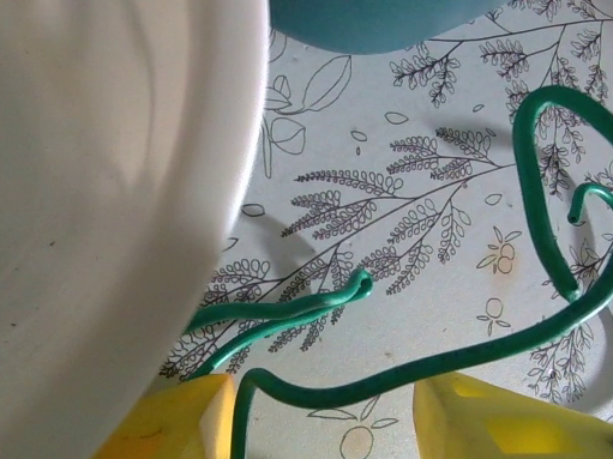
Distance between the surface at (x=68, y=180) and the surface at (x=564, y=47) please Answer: Around 6.2 inches, point to point.
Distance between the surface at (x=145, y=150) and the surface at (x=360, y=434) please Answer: Around 3.1 inches, point to point.
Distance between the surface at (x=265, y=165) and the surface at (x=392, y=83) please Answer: Around 1.7 inches, point to point.
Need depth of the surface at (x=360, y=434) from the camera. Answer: Close to 4.2 inches.
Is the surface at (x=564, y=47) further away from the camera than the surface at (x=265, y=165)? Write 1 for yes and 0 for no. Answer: 1
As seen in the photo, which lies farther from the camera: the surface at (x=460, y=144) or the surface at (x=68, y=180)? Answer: I think the surface at (x=460, y=144).
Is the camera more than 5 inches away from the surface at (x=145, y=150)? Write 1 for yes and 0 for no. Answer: 0
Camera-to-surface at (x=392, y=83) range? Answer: Approximately 4.9 inches.
